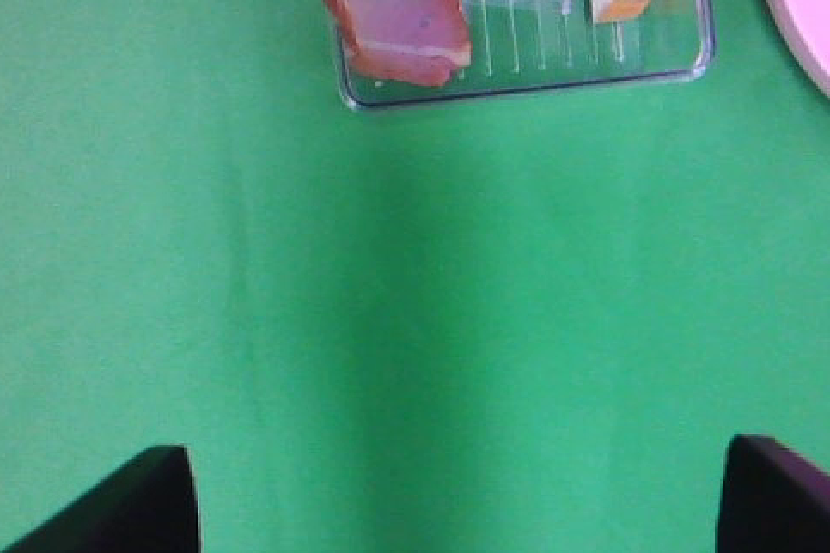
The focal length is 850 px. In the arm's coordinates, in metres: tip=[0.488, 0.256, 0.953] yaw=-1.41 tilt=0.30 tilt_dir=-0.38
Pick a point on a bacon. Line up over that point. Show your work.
Bacon: at (396, 7)
Where the gripper would land: (356, 299)
Offset right in the image ≈ 0.015 m
Offset up in the image ≈ 0.113 m
Image right, in the arm's axes = (cos(yaw), sin(yaw)) = (cos(-1.41), sin(-1.41)) = (0.160, -0.987)
Image up, in the arm's axes = (-sin(yaw), cos(yaw)) = (0.987, 0.160)
Move = offset right · image right + offset up · image up = 0.015 · (0.160, -0.987) + 0.113 · (0.987, 0.160) = (0.114, 0.003) m
New position = tip + move = (0.488, 0.256) + (0.114, 0.003) = (0.602, 0.259) m
Distance to move = √(0.114² + 0.003²) = 0.114 m
Lined up before moving (within 0.02 m)? 0.114 ≥ 0.02, so no
